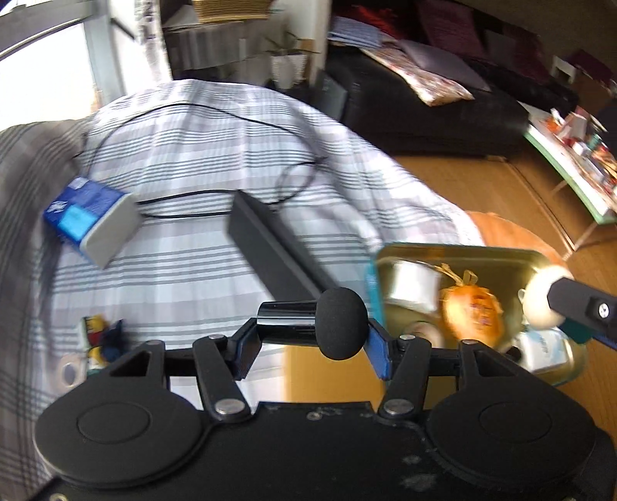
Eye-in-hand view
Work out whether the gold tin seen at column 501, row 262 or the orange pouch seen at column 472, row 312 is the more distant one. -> the gold tin
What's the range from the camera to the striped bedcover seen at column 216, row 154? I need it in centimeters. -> 44.4 cm
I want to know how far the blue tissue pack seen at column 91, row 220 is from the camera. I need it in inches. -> 10.8 in
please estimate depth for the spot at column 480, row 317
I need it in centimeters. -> 25.5 cm
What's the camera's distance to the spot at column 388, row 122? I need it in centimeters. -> 95.8 cm
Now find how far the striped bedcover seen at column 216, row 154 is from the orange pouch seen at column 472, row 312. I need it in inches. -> 17.3 in
